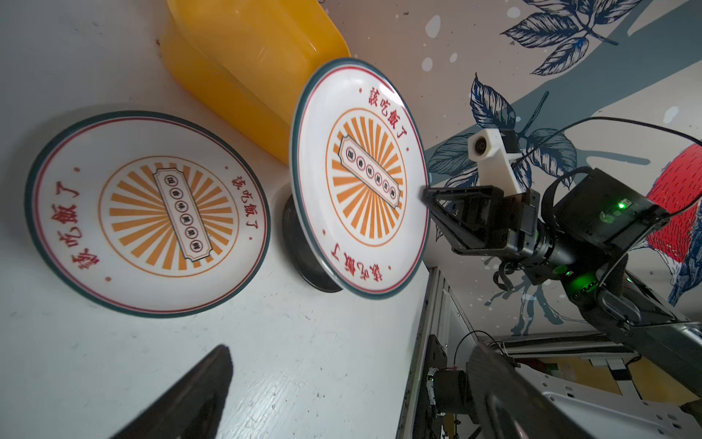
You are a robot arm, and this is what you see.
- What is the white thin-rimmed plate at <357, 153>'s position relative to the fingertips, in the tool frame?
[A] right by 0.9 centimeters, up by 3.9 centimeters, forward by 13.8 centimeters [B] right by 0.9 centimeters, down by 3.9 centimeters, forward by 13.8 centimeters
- [A]
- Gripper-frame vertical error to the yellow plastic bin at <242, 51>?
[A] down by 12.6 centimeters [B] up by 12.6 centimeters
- [B]
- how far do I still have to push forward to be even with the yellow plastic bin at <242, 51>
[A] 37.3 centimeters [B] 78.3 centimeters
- [A]
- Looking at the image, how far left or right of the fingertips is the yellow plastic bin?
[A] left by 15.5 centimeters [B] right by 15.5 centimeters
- [A]
